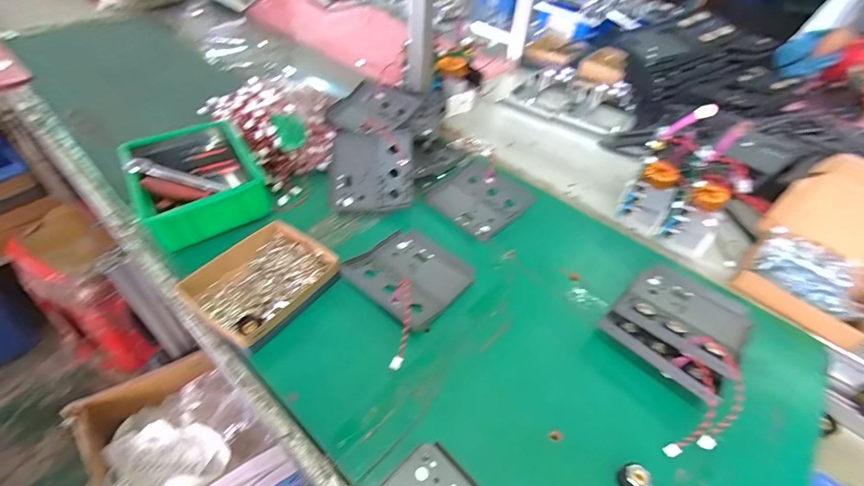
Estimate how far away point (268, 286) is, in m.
0.545
